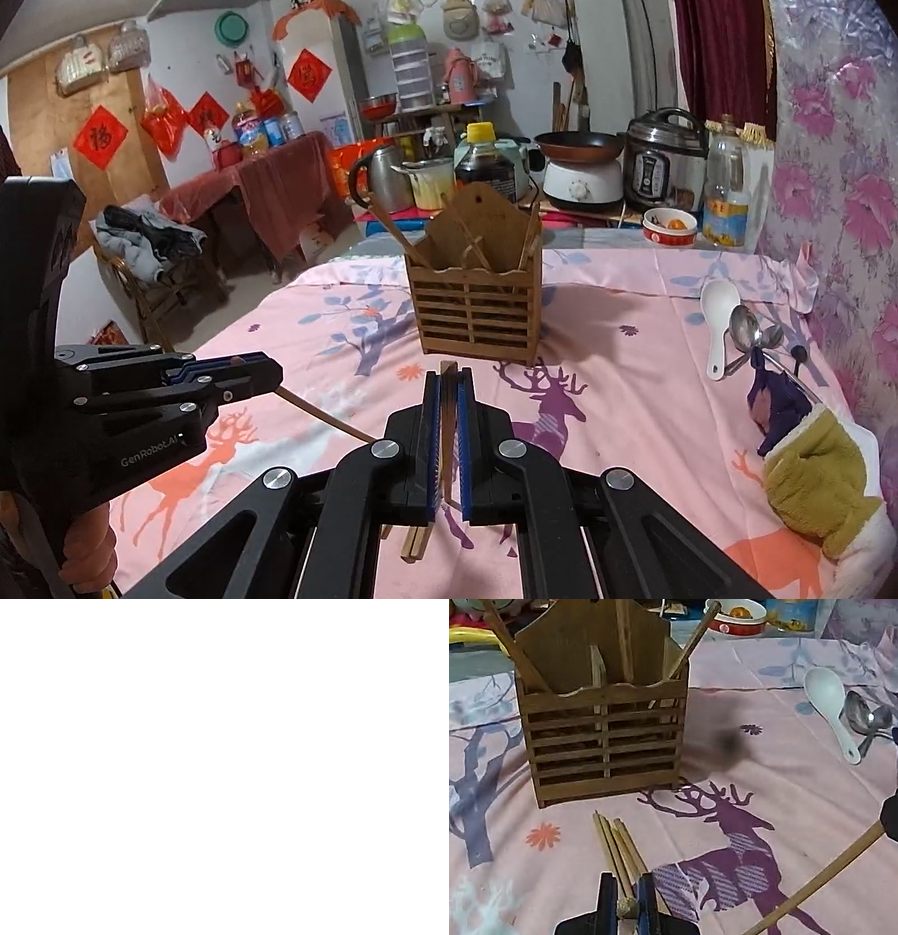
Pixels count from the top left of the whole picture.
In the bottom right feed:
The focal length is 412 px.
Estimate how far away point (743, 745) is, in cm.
45.7
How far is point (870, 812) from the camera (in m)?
0.37
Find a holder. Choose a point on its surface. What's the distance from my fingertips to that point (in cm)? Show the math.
Where the fingertips would meet: at (626, 890), depth ≈ 13.1 cm
Holder: at (605, 722), depth ≈ 35.0 cm
Ahead = object depth - fingertip depth = 35.0 - 13.1 = 21.9 cm
Right of the fingertips ≈ -1.9 cm
Down from the fingertips ≈ -8.7 cm
Total distance = √(ahead² + right² + down²) = √(21.9² + (-1.9)² + (-8.7)²) = 23.6 cm
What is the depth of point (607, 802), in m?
0.39
